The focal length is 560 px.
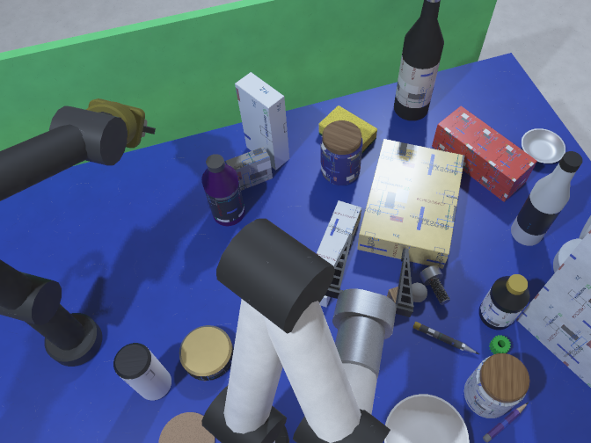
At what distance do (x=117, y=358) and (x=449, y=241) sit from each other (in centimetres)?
57.1

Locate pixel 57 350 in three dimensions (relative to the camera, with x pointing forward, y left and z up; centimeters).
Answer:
(93.3, 38.1, -20.7)

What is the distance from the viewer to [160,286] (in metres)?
1.020

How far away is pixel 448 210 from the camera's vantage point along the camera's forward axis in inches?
39.66

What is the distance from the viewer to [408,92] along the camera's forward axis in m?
1.128

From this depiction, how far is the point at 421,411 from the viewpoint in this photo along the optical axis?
88.0cm

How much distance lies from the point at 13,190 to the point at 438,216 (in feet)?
2.207

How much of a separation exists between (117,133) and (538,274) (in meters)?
0.751

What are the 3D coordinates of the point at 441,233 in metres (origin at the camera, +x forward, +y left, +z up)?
(0.984, -0.260, -0.021)

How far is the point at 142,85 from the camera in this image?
120.5 centimetres

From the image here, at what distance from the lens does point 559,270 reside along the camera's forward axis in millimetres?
780

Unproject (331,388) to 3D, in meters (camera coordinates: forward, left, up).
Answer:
(0.542, -0.036, -0.162)

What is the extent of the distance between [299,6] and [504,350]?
77.7 centimetres

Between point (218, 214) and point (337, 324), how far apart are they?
42.2 centimetres

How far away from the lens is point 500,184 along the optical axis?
3.458 ft

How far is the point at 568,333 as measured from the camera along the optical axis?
2.796 feet

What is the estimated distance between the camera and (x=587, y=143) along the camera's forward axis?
2183 millimetres

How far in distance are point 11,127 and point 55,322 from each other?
21.09 inches
